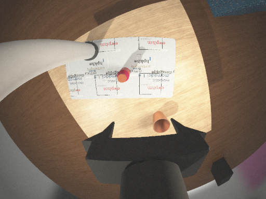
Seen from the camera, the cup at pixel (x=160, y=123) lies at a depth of 57 cm.
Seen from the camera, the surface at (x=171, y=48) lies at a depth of 45 cm.
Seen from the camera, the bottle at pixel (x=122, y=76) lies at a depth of 37 cm.
